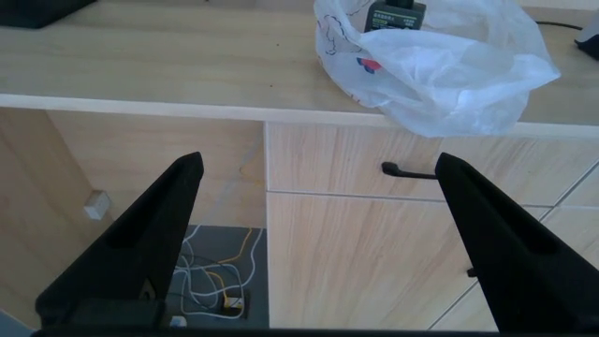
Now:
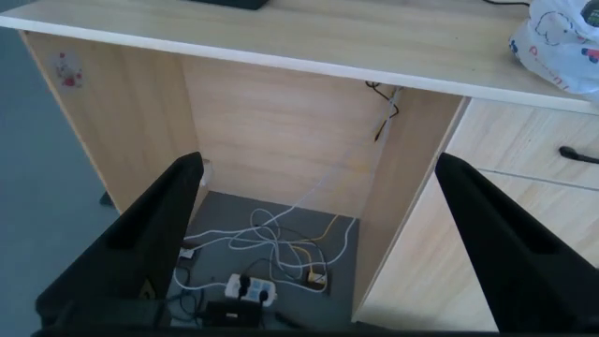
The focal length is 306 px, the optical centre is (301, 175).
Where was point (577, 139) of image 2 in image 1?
[395, 154]
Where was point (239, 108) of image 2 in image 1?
[114, 132]
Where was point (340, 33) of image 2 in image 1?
[125, 53]
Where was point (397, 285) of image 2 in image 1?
[292, 308]
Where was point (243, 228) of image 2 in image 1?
hidden
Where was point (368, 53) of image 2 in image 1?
[140, 79]
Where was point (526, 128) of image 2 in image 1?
[336, 148]
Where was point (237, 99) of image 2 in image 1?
[109, 123]
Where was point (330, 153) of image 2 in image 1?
[228, 169]
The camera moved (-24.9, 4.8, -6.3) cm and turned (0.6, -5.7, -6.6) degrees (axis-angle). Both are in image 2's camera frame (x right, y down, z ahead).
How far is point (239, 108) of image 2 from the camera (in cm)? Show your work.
Match in image 1: (114, 132)
Lens distortion: small
Corrected for the turn = (114, 132) rotated by (-0.6, 5.7, 6.6) degrees = (159, 119)
Parallax in x = 159 - 239 = -80 px
Pixels from centre = 159 - 301 = -142 px
Depth = (focal length * move right - pixels from centre * move ahead) / parallax = (306 * (-24.9) - (-142) * (-6.3)) / (-80) = (-7619.4 - 894.6) / (-80) = -8514 / (-80) = 106.4 cm
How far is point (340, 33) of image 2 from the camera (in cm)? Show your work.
Match in image 1: (125, 53)
Lens distortion: small
Corrected for the turn = (125, 53) rotated by (-0.6, 5.7, 6.6) degrees = (178, 46)
Parallax in x = 178 - 340 = -162 px
Pixels from centre = 178 - 301 = -123 px
Depth = (focal length * move right - pixels from centre * move ahead) / parallax = (306 * (-24.9) - (-123) * (-6.3)) / (-162) = (-7619.4 - 774.9) / (-162) = -8394.3 / (-162) = 51.8 cm
